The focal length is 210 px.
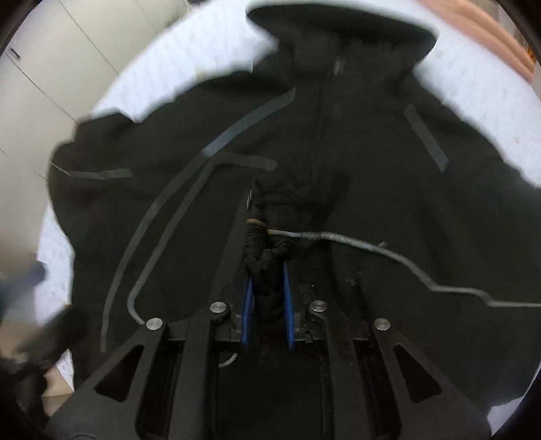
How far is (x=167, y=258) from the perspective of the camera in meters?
0.156

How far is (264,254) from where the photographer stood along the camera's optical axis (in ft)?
0.354

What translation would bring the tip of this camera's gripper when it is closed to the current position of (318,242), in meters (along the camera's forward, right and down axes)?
(0.008, 0.034, -0.022)

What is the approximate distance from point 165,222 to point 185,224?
2.2 centimetres

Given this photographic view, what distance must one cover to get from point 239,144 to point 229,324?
0.156 m

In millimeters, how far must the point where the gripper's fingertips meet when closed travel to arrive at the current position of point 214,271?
45

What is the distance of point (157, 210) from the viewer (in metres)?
0.172

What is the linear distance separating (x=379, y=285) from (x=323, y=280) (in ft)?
0.132

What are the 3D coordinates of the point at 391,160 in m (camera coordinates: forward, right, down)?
(0.144, 0.104, -0.050)

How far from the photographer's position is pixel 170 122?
19.7 centimetres

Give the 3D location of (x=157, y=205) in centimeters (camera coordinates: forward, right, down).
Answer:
(17.4, -10.3, -1.5)

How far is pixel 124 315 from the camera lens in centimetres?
14.6

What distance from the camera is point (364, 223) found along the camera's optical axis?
5.31 inches

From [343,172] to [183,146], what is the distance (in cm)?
15.2

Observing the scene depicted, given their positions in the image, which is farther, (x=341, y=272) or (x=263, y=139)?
(x=263, y=139)

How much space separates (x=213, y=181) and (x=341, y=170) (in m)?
0.107

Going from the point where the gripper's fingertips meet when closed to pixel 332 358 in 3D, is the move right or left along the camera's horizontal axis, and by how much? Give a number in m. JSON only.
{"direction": "right", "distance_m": 0.020}

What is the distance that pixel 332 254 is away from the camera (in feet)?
0.441

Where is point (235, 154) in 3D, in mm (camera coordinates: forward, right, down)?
(179, -28, -60)

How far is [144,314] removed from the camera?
0.470 feet

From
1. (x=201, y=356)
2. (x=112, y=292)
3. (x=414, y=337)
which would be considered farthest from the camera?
(x=112, y=292)

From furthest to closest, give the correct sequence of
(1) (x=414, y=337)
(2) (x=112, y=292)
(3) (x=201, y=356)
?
(2) (x=112, y=292) → (1) (x=414, y=337) → (3) (x=201, y=356)

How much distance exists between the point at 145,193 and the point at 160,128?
0.080 metres

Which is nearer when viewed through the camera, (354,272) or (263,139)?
(354,272)

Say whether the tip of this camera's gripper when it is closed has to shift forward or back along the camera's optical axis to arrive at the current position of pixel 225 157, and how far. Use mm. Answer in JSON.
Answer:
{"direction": "forward", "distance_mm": 50}

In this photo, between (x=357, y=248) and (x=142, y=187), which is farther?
(x=142, y=187)

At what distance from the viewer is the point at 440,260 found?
4.37 inches
